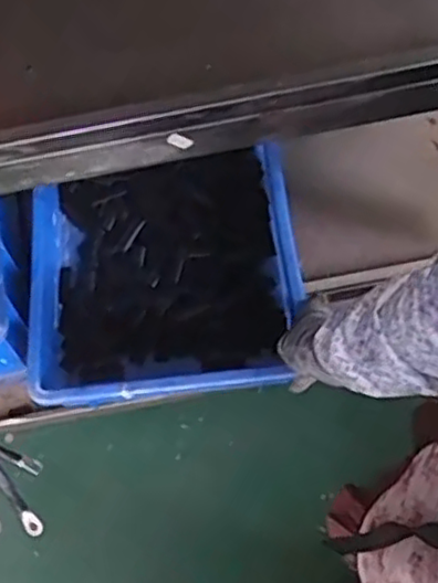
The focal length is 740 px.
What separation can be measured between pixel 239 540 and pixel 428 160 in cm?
73.3

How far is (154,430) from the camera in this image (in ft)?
4.466

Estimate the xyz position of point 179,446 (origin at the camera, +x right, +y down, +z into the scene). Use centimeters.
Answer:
(-7.3, 28.5, 135.6)

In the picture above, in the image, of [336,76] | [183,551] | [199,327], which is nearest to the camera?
[336,76]

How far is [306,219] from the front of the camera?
35.79 inches

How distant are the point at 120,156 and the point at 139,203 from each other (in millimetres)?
366

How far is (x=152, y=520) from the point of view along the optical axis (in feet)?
4.221

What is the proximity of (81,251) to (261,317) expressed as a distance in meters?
0.233

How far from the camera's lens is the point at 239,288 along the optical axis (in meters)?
0.855

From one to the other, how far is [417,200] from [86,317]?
0.443m

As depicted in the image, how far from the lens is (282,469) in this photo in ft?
4.380

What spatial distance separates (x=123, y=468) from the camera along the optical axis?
1.329m

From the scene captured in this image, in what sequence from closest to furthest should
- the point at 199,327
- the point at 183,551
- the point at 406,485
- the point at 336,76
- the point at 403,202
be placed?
the point at 336,76, the point at 406,485, the point at 199,327, the point at 403,202, the point at 183,551

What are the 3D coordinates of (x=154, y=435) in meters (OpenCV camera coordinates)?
(-0.120, 0.266, 1.360)

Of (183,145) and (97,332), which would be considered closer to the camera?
(183,145)

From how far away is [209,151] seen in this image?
1.715 ft

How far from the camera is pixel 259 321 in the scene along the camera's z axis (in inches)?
33.30

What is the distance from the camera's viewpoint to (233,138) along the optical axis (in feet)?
1.700

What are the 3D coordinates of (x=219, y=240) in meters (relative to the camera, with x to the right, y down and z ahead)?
(0.000, -0.061, 0.874)

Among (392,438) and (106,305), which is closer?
(106,305)

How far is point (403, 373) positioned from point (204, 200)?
40.8 centimetres

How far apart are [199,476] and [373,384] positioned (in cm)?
79.2
